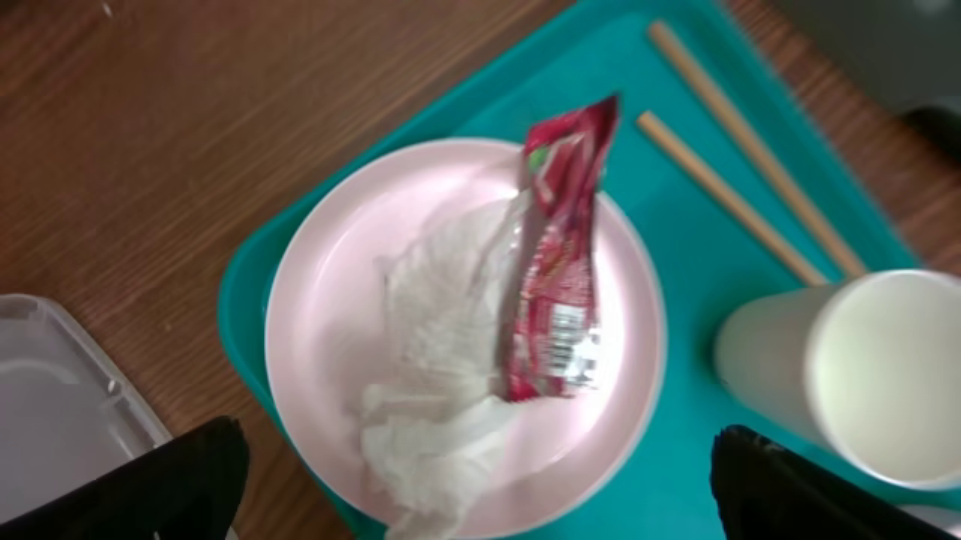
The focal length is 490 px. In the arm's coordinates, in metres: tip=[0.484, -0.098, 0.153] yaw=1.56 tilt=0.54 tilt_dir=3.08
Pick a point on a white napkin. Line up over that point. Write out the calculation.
White napkin: pixel (422, 458)
Spot straight below the gripper: (470, 362)
Gap right in the picture ≈ -0.022 m
Gap up in the picture ≈ -0.041 m
Picture right, in the arm's axes = (cos(yaw), sin(yaw)) = (cos(1.56), sin(1.56)) = (0.011, 1.000)
Picture up, in the arm's axes = (-sin(yaw), cos(yaw)) = (-1.000, 0.011)
Move = gap right * picture right + gap up * picture up = -0.022 * (0.011, 1.000) + (-0.041) * (-1.000, 0.011) = (0.041, -0.022) m
Goal = tip + move = (0.484, -0.098) + (0.041, -0.022) = (0.525, -0.120) m
Length of the move = sqrt(0.041^2 + (-0.022)^2) = 0.047 m
Lined up already (within 0.02 m)? 0.047 >= 0.02, so no
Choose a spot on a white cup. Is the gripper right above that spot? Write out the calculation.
White cup: pixel (846, 380)
Spot straight below the gripper: (470, 362)
Gap right in the picture ≈ 0.137 m
Gap up in the picture ≈ 0.001 m
Picture right, in the arm's axes = (cos(yaw), sin(yaw)) = (cos(1.56), sin(1.56)) = (0.011, 1.000)
Picture up, in the arm's axes = (-sin(yaw), cos(yaw)) = (-1.000, 0.011)
Move = gap right * picture right + gap up * picture up = 0.137 * (0.011, 1.000) + 0.001 * (-1.000, 0.011) = (0.001, 0.137) m
Goal = tip + move = (0.484, -0.098) + (0.001, 0.137) = (0.485, 0.039) m
Length of the move = sqrt(0.001^2 + 0.137^2) = 0.137 m
Lined up (within 0.02 m)? 0.137 >= 0.02, so no
